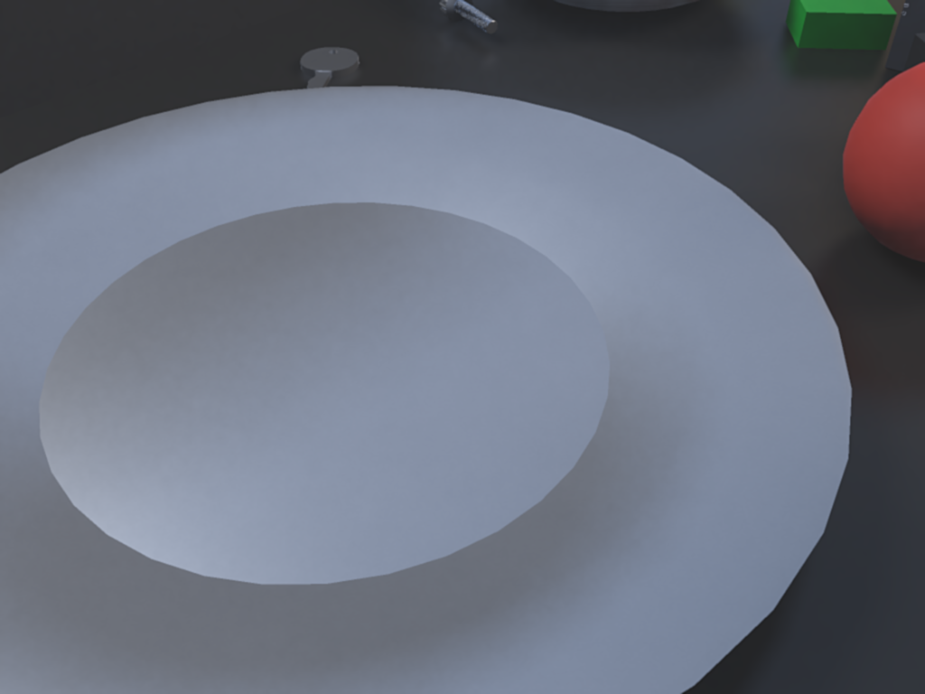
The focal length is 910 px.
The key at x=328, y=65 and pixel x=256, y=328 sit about 171 mm from each other.
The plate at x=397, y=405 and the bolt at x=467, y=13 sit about 244 mm from each other.
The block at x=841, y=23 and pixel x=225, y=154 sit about 263 mm from each other.
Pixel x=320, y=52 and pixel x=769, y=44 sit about 194 mm from each other.
